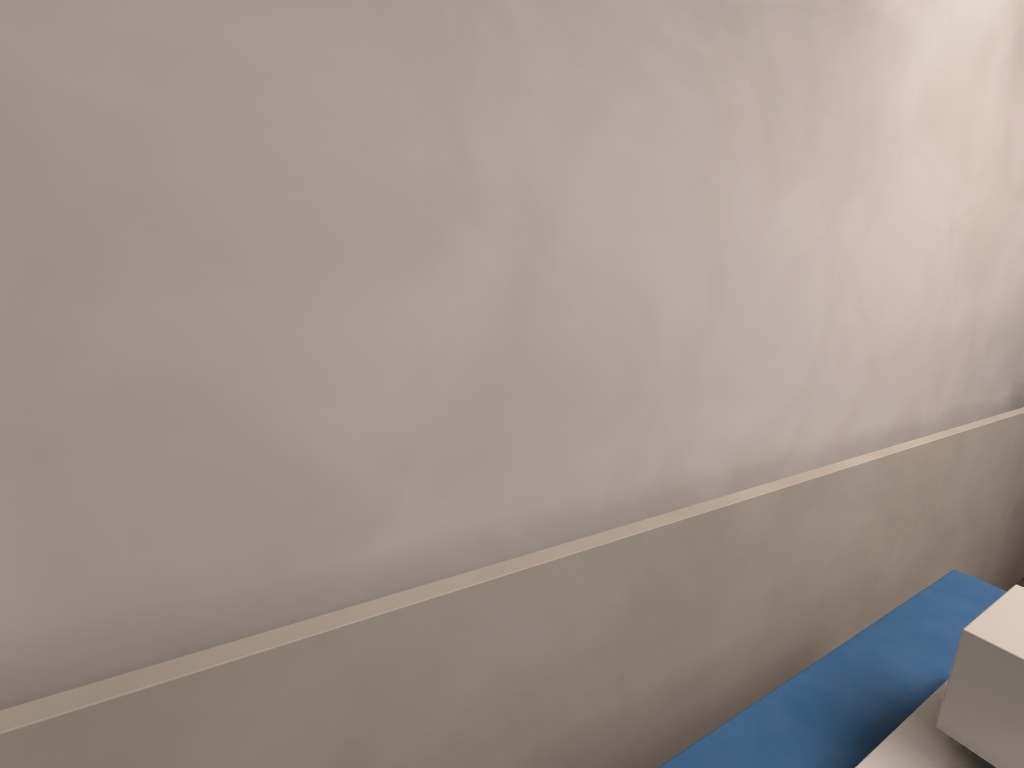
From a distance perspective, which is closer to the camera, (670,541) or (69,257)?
(69,257)

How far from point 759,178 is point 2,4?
3.417 feet

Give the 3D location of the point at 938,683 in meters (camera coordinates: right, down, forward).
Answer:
(0.663, 0.465, 0.665)

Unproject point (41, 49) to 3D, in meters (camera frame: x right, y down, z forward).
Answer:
(-0.417, -0.296, 0.379)

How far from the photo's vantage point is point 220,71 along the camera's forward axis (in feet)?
1.436

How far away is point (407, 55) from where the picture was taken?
1.687 ft

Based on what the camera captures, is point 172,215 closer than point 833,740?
Yes

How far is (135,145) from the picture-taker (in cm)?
41.9

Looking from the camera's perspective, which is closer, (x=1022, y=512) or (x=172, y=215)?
(x=172, y=215)

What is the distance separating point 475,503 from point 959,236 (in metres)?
1.686

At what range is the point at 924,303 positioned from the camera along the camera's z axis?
1287 mm

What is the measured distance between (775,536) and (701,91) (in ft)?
2.914

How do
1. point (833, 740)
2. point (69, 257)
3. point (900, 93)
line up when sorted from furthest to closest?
point (900, 93)
point (833, 740)
point (69, 257)

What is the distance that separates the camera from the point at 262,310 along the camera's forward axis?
496mm

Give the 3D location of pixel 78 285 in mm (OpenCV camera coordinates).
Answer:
(-425, -97, 420)

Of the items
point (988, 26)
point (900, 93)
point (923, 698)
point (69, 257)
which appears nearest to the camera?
point (69, 257)

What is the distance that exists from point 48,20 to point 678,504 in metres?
1.108

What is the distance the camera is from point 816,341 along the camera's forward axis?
105.2cm

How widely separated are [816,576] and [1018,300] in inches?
61.88

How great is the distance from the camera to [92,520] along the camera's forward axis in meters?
0.460

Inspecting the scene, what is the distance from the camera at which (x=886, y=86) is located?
38.64 inches

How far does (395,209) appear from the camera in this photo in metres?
0.542

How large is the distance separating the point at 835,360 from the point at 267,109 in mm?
1302
